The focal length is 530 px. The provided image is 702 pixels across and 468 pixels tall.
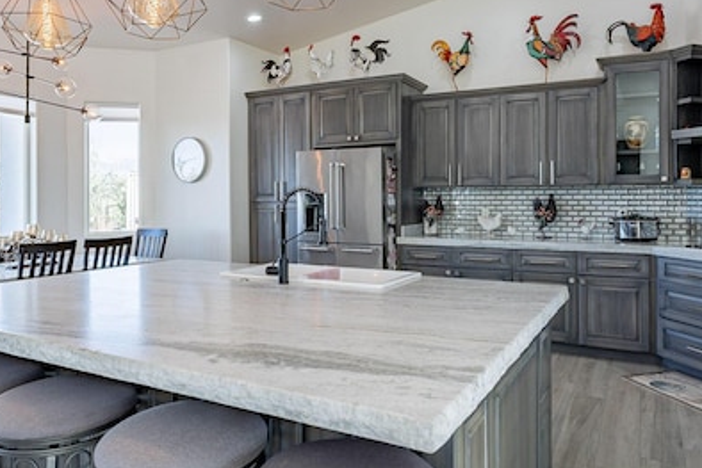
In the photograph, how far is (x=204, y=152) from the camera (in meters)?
5.42

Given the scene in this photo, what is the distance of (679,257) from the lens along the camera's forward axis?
3.77 metres

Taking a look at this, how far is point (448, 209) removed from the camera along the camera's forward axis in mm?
5248

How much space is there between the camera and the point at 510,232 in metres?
4.98

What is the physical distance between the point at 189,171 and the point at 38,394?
4.20 m

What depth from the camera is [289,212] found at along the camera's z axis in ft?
17.4

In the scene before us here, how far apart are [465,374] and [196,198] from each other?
4.89 meters

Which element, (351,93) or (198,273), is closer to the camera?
(198,273)

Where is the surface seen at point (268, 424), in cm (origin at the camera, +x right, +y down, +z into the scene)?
(-22, 51, 147)

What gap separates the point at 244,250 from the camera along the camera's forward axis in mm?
5593

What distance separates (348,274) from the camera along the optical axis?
2.33 m

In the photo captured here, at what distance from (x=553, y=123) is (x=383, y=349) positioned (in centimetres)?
383

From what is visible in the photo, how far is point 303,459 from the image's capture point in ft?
3.96

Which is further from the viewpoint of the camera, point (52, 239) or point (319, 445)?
point (52, 239)

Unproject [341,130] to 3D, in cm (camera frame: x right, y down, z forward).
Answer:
(-10, -100, 502)

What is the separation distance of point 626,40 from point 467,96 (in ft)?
4.51

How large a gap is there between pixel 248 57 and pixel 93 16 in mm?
1528

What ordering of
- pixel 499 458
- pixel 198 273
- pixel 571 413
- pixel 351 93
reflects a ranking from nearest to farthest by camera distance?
pixel 499 458 < pixel 198 273 < pixel 571 413 < pixel 351 93

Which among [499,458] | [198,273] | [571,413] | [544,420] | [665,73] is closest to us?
[499,458]

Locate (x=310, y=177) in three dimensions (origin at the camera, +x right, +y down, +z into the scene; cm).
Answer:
(-39, -56, 507)

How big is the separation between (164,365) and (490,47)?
463 cm

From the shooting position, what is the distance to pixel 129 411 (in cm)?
157

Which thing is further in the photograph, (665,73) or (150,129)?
(150,129)
